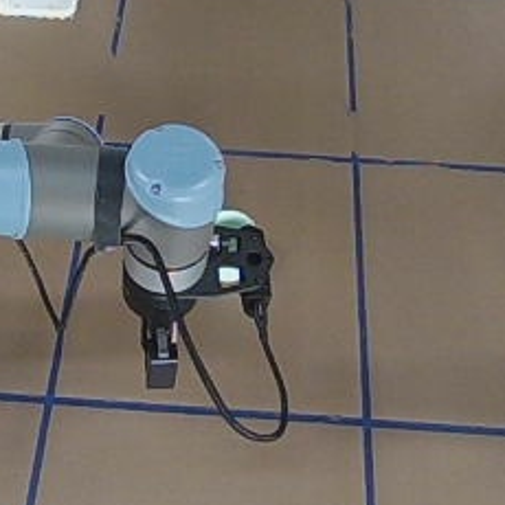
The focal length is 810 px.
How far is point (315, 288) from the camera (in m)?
1.117
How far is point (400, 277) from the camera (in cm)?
112.2
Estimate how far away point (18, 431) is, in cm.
100.3
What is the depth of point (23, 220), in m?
0.612
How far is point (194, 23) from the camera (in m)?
1.407
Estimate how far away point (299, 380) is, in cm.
103.5
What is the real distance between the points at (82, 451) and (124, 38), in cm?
69.6
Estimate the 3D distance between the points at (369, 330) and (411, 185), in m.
0.252
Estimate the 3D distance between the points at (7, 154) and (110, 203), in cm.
8.7
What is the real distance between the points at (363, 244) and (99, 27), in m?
0.591
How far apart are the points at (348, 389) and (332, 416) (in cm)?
4.2
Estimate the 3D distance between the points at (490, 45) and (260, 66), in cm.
39.7
